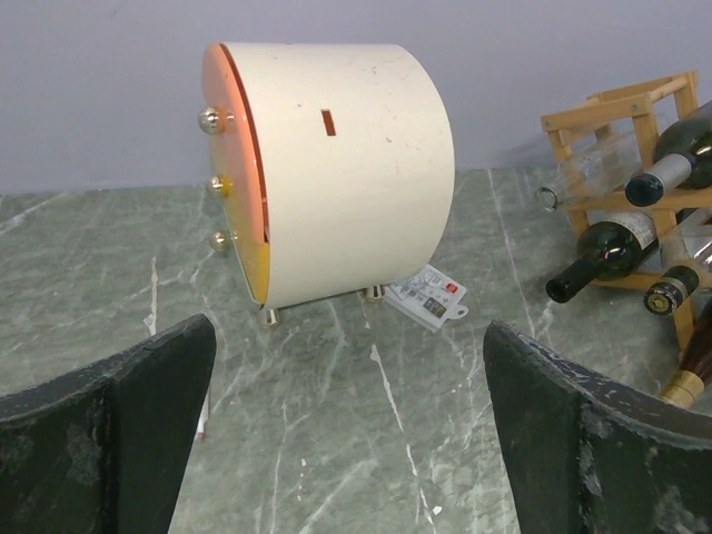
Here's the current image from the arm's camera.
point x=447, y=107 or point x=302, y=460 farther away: point x=447, y=107
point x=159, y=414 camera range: 10.9 centimetres
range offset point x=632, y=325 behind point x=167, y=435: 49.1 centimetres
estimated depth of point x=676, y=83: 53.2 centimetres
